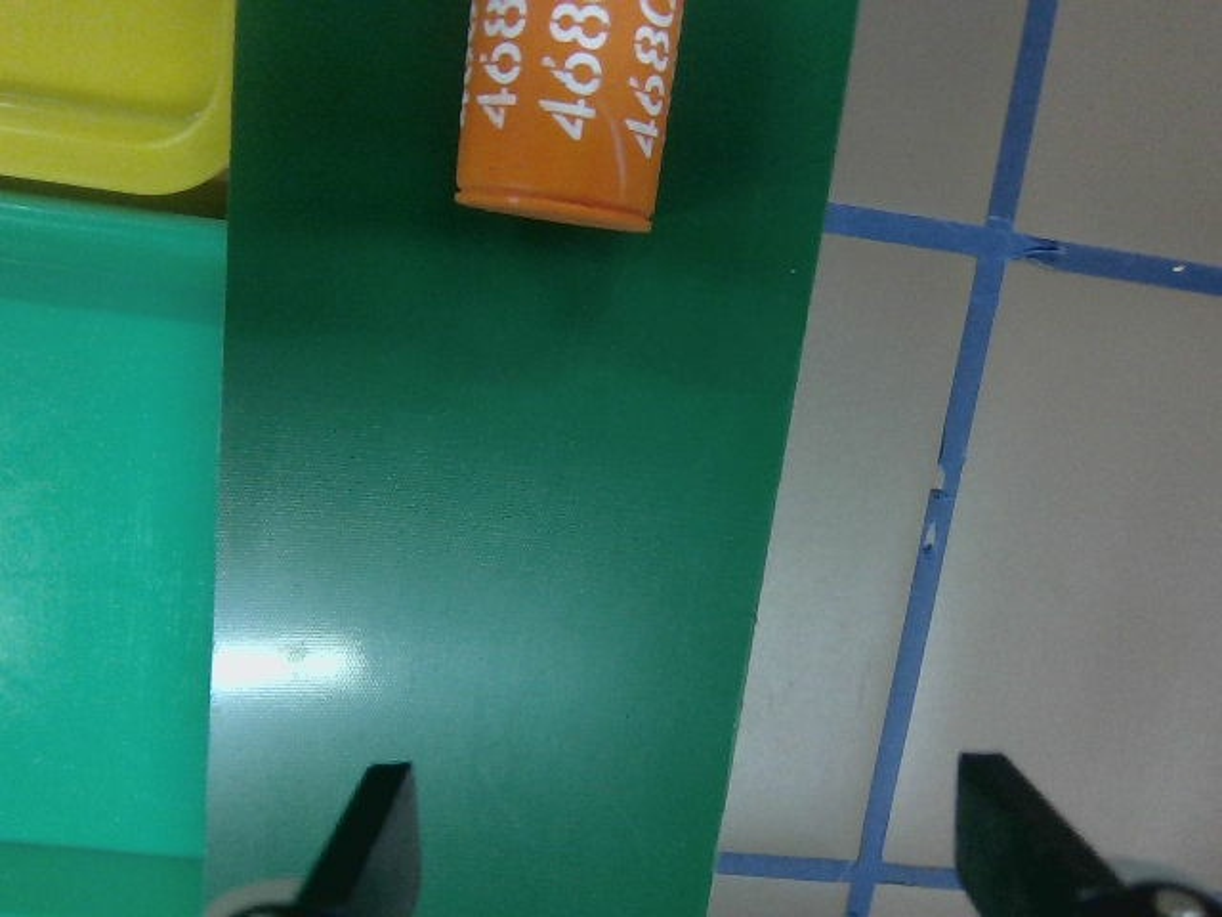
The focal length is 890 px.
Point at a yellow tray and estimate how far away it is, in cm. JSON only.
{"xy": [117, 86], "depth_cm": 27.5}
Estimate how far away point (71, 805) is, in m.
0.32
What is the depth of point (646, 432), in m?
0.24
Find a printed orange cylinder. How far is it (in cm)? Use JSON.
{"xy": [566, 81], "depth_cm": 17.8}
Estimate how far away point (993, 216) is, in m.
0.30
